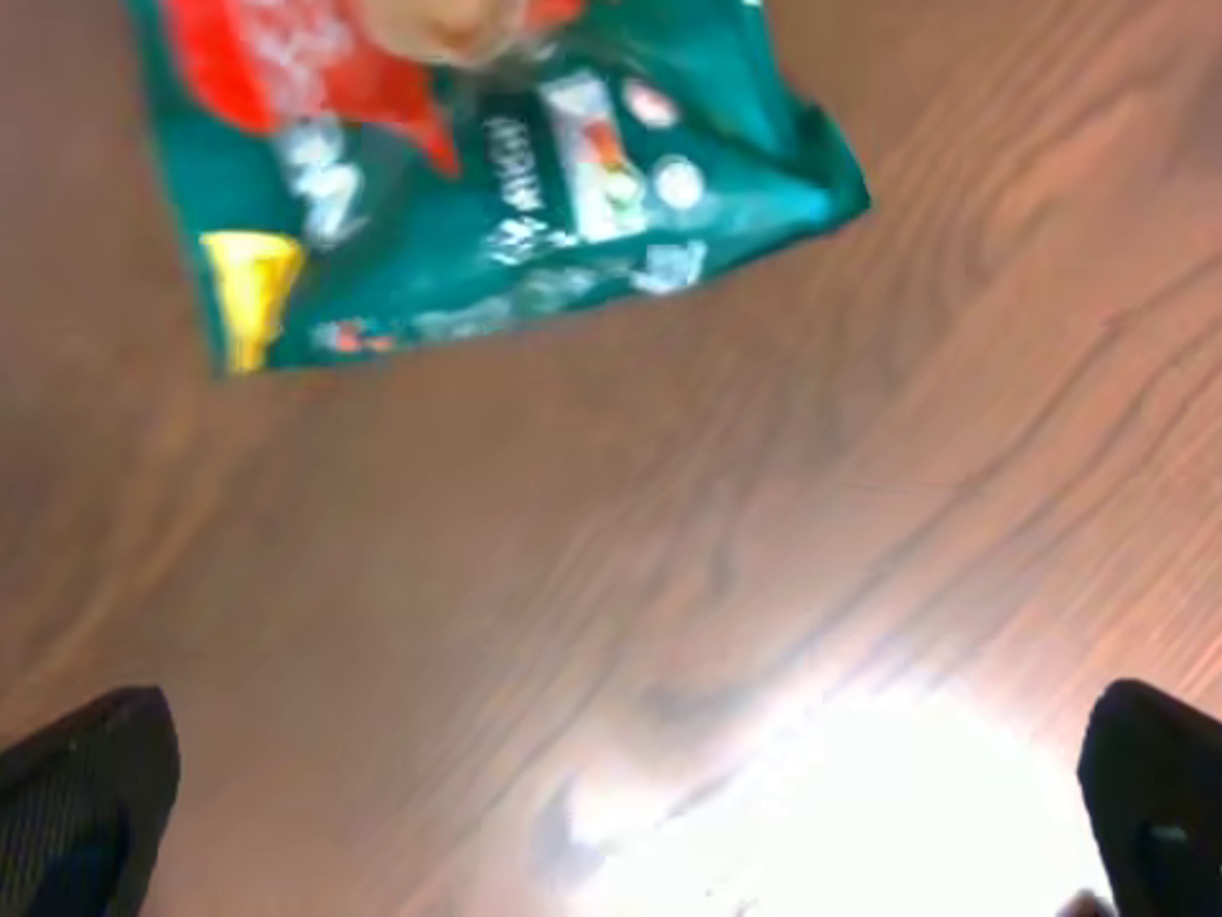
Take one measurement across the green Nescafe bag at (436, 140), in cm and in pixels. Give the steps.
Actual span ≈ 21.1 cm
Opposite edges: (172, 195), (774, 72)
Span in pixels = √((774 - 172)² + (195 - 72)²) = 614 px
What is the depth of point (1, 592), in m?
0.331
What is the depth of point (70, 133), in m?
0.318
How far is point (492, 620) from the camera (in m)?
0.333
